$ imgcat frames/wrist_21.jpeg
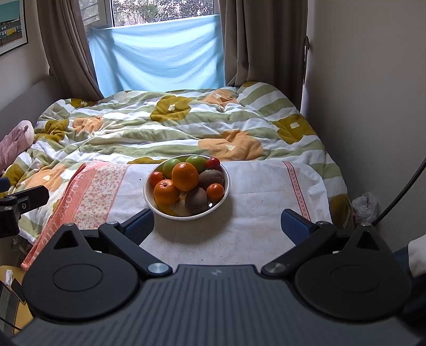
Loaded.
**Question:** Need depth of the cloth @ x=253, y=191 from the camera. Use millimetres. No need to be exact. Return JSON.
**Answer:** {"answer_mm": 463}

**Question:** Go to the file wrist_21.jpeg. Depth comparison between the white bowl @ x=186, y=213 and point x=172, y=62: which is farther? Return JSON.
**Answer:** {"answer": "point x=172, y=62"}

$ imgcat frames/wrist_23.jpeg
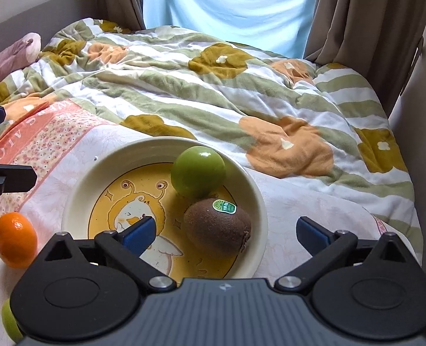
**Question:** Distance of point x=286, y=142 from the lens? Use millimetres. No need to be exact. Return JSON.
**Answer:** {"answer_mm": 574}

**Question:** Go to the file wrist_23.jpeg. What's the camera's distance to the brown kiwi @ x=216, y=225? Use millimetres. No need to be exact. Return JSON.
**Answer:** {"answer_mm": 179}

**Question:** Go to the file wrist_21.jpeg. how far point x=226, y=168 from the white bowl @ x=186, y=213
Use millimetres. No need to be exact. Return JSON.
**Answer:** {"answer_mm": 175}

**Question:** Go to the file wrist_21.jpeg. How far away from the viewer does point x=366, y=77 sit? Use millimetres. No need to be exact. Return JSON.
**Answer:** {"answer_mm": 659}

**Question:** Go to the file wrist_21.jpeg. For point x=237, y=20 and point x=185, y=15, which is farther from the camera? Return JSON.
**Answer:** {"answer": "point x=185, y=15"}

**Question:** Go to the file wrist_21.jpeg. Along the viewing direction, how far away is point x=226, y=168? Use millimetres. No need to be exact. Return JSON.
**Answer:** {"answer_mm": 530}

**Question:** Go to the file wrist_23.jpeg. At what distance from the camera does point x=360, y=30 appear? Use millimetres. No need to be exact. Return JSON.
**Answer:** {"answer_mm": 678}

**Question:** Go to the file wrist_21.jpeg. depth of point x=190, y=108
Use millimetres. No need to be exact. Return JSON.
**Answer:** {"answer_mm": 1061}

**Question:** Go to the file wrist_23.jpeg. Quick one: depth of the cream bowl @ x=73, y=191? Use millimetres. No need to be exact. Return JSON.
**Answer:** {"answer_mm": 197}

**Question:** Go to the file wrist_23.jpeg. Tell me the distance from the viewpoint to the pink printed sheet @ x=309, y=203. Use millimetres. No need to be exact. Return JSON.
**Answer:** {"answer_mm": 250}

